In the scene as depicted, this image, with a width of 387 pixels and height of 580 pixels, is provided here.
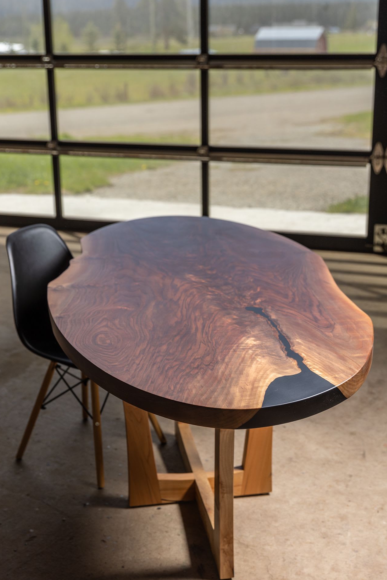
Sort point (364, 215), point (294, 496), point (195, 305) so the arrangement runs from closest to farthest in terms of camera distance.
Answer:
point (195, 305), point (294, 496), point (364, 215)

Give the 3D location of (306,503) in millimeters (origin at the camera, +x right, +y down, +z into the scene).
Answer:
(382, 719, 2353)

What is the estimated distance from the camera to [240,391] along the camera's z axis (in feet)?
5.09

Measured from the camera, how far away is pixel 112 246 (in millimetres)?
2659

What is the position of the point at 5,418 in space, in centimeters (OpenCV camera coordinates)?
(-78, 53, 288)

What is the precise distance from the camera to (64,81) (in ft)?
17.6

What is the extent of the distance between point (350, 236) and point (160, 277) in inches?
118

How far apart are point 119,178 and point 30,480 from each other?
3343 mm

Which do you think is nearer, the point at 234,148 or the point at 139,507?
the point at 139,507

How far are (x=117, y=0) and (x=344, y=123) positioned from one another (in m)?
1.90

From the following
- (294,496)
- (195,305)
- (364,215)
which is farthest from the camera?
(364,215)

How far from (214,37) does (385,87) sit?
1.25 m

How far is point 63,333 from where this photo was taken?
1.87 meters

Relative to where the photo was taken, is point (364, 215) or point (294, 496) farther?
point (364, 215)

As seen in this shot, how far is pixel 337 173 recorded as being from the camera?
4.90 meters

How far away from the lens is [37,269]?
2.62 metres

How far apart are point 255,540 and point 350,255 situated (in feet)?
10.1

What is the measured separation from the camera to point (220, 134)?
16.7 feet

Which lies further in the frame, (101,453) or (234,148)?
(234,148)

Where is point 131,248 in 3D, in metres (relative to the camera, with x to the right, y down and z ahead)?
(-0.24, -0.16, 2.62)

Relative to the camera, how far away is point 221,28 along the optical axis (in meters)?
4.90

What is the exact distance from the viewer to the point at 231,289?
7.05ft

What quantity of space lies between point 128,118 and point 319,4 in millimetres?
1602
